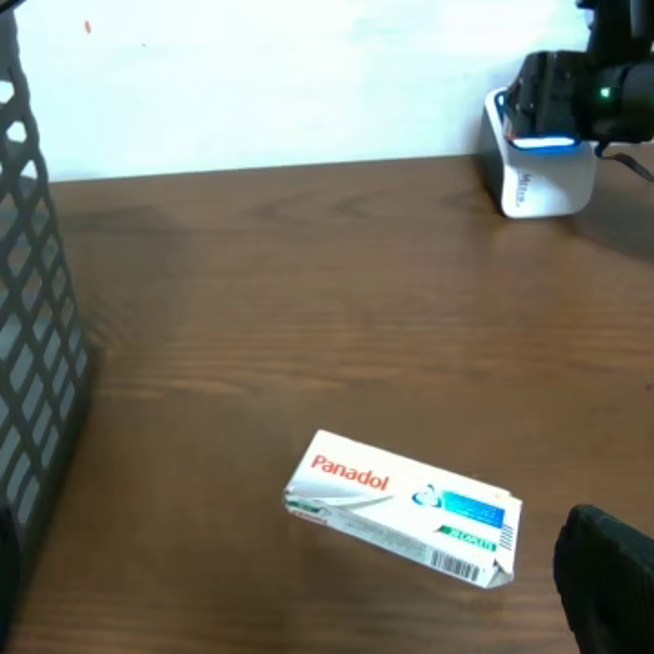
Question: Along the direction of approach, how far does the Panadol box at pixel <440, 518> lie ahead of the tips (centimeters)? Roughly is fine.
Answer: 18 cm.

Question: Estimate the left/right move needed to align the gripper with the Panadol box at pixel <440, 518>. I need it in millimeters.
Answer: Right: 85 mm.

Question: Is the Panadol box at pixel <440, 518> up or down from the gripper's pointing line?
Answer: Down.

